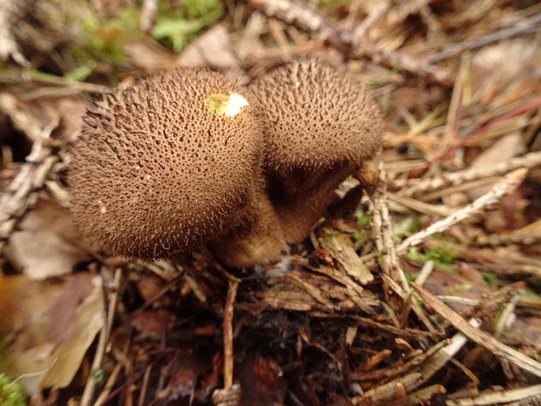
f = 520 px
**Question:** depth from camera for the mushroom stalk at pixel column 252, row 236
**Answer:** Maybe 97 mm.

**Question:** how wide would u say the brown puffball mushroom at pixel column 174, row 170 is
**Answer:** It measures about 32 mm.

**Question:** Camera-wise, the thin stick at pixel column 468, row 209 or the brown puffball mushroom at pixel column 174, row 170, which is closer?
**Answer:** I'd say the brown puffball mushroom.

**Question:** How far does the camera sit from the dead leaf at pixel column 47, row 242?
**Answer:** Depth: 109 mm.

